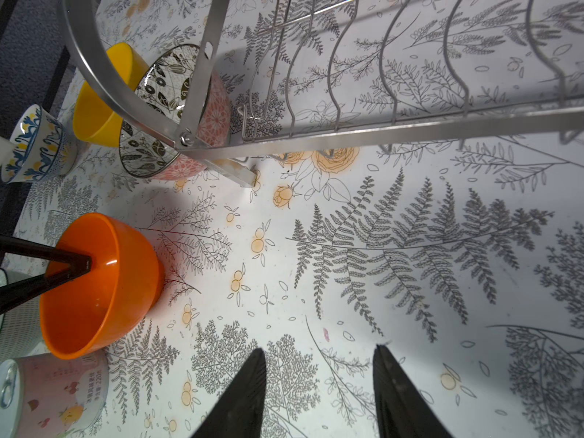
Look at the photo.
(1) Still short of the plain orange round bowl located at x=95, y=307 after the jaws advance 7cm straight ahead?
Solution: Yep.
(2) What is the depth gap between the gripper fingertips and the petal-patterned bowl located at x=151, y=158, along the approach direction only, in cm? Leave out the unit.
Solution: 17.4
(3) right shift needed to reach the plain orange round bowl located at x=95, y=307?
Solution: Nope.
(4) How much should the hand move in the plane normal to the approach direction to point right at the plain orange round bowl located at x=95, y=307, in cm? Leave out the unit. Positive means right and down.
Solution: (-22.4, 9.5)
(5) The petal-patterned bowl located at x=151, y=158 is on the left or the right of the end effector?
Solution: left
